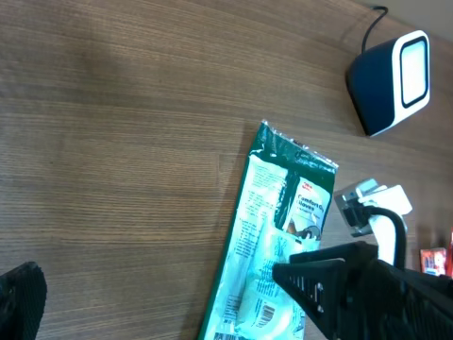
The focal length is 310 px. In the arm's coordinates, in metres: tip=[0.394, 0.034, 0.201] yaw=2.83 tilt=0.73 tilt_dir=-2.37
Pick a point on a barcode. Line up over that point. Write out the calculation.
Barcode: at (267, 310)
Spot straight below the gripper: (115, 242)
Gap right in the image ≈ 0.156 m
Gap up in the image ≈ -0.071 m
Image right, in the arm's axes = (cos(yaw), sin(yaw)) = (cos(2.83), sin(2.83)) = (-0.952, 0.307)
Image up, in the arm's axes = (-sin(yaw), cos(yaw)) = (-0.307, -0.952)
Move = gap right × image right + gap up × image up = 0.156 × (-0.952, 0.307) + (-0.071) × (-0.307, -0.952) = (-0.127, 0.115) m
New position = tip + move = (0.394, 0.034) + (-0.127, 0.115) = (0.267, 0.149) m
Distance to move = √((-0.127)² + 0.115²) = 0.171 m
Lined up before moving (within 0.02 m)? 0.171 ≥ 0.02, so no
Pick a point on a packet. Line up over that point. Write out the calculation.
Packet: at (282, 164)
Spot straight below the gripper: (115, 242)
Gap right in the image ≈ 0.188 m
Gap up in the image ≈ 0.090 m
Image right, in the arm's axes = (cos(yaw), sin(yaw)) = (cos(2.83), sin(2.83)) = (-0.952, 0.307)
Image up, in the arm's axes = (-sin(yaw), cos(yaw)) = (-0.307, -0.952)
Move = gap right × image right + gap up × image up = 0.188 × (-0.952, 0.307) + 0.090 × (-0.307, -0.952) = (-0.207, -0.028) m
New position = tip + move = (0.394, 0.034) + (-0.207, -0.028) = (0.187, 0.006) m
Distance to move = √((-0.207)² + (-0.028)²) = 0.209 m
Lined up before moving (within 0.02 m)? 0.209 ≥ 0.02, so no
